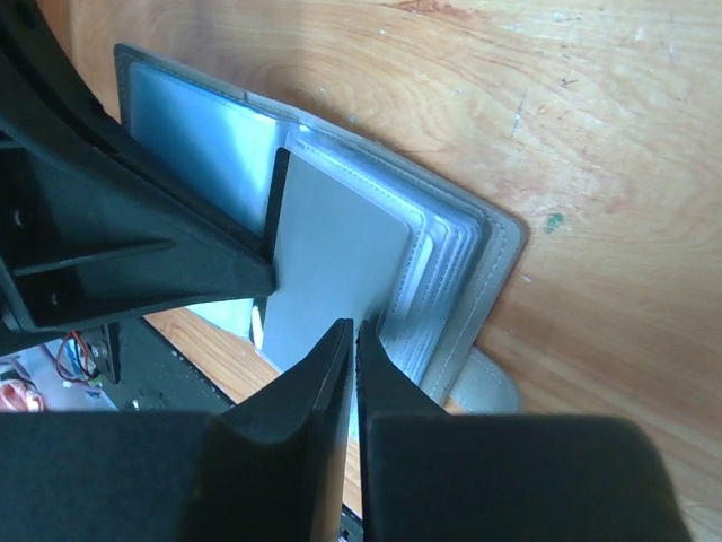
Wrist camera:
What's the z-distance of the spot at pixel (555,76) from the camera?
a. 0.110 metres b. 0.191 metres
a
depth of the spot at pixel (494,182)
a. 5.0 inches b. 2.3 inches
a
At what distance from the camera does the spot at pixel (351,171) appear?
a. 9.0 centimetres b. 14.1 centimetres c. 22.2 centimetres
b
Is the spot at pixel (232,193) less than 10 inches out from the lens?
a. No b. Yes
b
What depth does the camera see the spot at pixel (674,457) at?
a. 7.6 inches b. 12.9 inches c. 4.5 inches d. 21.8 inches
c
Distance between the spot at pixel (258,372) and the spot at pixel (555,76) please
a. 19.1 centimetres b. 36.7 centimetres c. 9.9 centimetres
a
